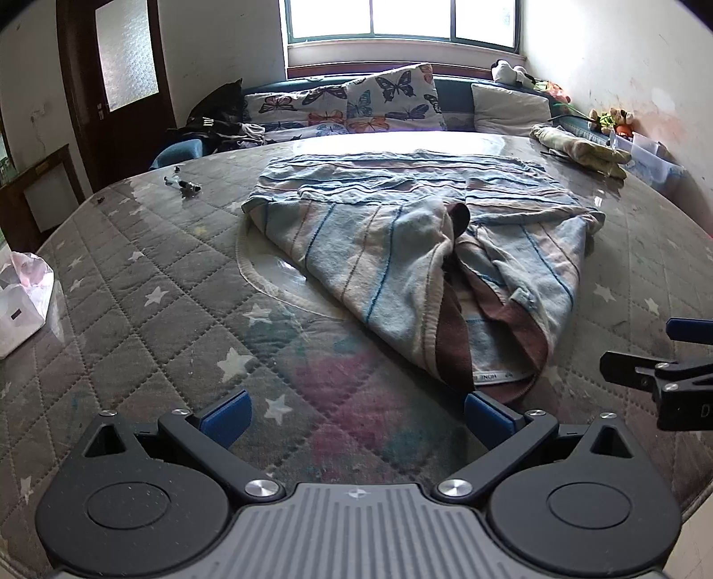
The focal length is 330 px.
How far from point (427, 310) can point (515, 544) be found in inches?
5.93

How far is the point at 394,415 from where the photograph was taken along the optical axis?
6.59 inches

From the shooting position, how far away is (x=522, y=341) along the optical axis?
0.17 m

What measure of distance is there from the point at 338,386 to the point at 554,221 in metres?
0.26

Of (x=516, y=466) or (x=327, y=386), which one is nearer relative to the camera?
(x=516, y=466)

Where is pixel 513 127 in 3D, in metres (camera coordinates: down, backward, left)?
(-1.164, -1.672, -0.959)

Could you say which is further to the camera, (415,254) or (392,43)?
(392,43)

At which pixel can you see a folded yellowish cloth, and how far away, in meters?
(584, 149), 0.451 meters

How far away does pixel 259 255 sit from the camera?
28.0 centimetres

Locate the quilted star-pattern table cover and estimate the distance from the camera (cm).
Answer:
(156,321), 22.4 cm

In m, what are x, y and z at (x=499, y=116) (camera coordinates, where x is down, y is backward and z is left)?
(-1.241, -1.680, -0.878)

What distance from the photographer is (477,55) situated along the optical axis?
6.632 ft

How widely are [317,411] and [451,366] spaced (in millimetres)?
74

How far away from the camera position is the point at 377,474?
5.69 inches

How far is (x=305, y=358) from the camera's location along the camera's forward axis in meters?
0.20

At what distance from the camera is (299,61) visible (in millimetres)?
1970

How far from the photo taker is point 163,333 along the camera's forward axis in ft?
0.70

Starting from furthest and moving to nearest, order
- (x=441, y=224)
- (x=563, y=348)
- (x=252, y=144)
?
(x=252, y=144), (x=441, y=224), (x=563, y=348)

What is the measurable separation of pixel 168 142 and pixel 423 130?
1411mm

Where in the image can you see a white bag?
(22, 303)
